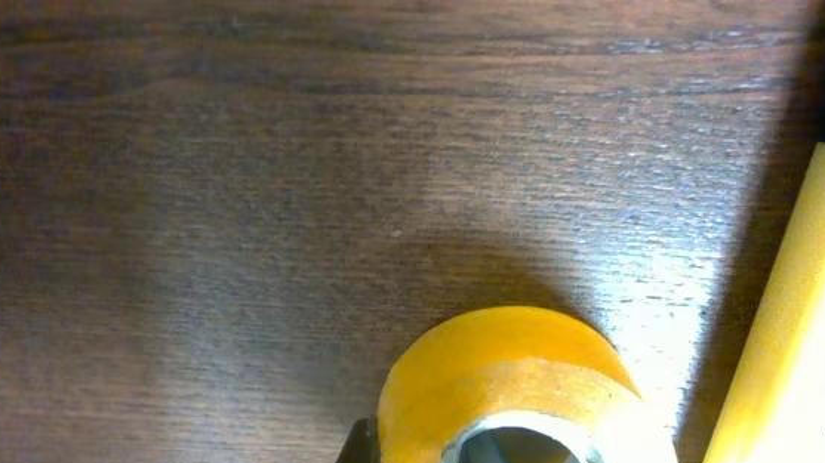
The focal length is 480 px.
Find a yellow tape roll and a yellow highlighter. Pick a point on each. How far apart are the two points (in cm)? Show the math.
Yellow tape roll: at (511, 367), depth ≈ 7.6 cm
Yellow highlighter: at (810, 413), depth ≈ 8.0 cm
Gap across the image ≈ 5.2 cm
Depth gap = 8.0 - 7.6 = 0.4 cm
Straight-line distance = √(gap across the image² + depth gap²) = √(5.2² + 0.4²) = 5.2 cm
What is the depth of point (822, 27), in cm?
7.0
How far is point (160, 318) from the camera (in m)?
0.093
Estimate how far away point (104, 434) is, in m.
0.105
